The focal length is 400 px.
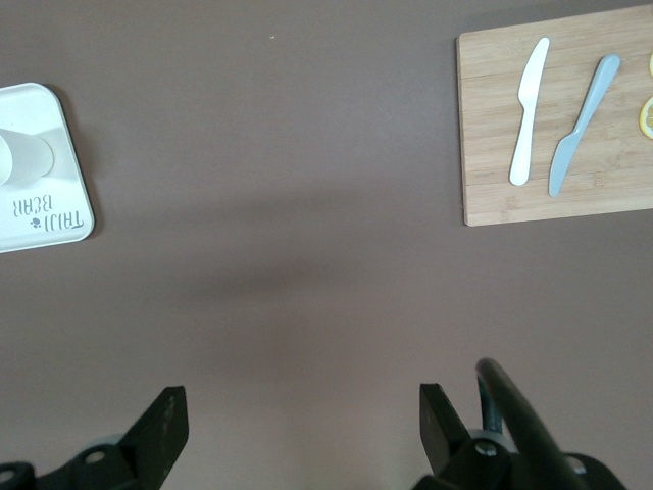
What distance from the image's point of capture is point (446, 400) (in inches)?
5.22

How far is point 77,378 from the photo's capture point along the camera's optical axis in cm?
63.8

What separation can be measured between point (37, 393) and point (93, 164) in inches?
15.81

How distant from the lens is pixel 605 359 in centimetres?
56.6

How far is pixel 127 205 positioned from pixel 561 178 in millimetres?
593

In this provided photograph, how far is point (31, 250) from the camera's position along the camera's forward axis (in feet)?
1.95

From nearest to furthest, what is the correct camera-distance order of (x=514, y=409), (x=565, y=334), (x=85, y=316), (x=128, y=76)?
(x=514, y=409) < (x=128, y=76) < (x=565, y=334) < (x=85, y=316)

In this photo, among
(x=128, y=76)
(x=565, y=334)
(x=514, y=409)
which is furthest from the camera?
(x=565, y=334)

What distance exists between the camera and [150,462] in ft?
0.39

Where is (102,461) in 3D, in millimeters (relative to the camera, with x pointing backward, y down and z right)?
(-101, 56, -59)

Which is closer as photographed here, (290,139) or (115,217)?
(290,139)

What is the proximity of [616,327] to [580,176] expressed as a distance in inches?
8.99

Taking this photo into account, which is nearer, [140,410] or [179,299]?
[179,299]

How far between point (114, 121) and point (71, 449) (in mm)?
556

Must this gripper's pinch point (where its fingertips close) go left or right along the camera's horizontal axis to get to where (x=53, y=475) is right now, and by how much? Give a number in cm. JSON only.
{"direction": "left", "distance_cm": 6.3}

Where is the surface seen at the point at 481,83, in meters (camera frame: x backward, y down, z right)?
(-0.482, -0.201, 0.187)

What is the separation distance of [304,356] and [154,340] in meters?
0.24

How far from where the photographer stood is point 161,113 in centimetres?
53.3

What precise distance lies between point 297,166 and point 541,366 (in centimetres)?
45.7

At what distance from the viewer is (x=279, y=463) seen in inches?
25.53

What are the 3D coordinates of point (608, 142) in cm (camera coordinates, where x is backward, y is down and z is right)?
(-48.7, -13.0, 34.8)

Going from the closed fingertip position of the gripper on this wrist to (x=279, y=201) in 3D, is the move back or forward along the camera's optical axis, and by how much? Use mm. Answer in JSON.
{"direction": "forward", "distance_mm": 384}

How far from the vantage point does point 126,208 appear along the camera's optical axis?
567 mm

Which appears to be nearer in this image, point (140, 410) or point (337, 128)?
point (337, 128)

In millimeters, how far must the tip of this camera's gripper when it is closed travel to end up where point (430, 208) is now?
415

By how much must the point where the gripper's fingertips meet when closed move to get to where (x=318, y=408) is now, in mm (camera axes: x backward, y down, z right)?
(-455, 195, -5)

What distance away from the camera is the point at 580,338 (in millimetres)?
561
